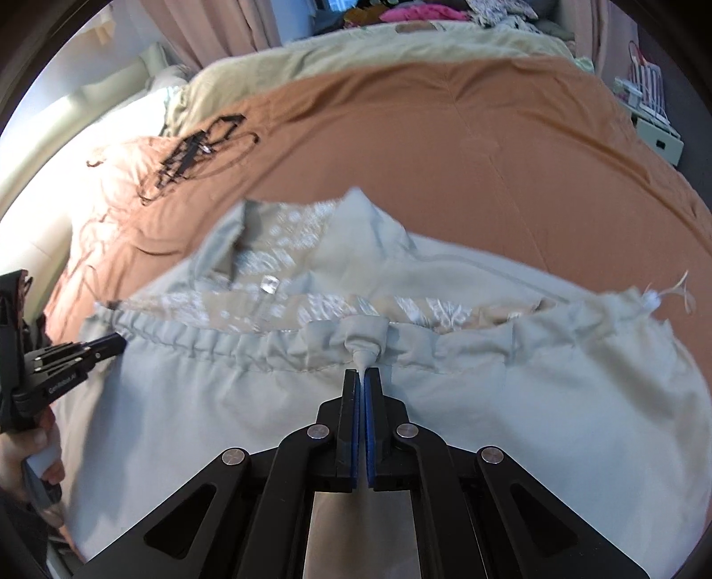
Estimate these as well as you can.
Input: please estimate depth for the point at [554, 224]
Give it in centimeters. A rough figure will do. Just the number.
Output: 21
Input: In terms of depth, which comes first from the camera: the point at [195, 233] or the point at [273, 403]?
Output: point at [273, 403]
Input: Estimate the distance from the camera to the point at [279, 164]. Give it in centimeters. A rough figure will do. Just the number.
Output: 38
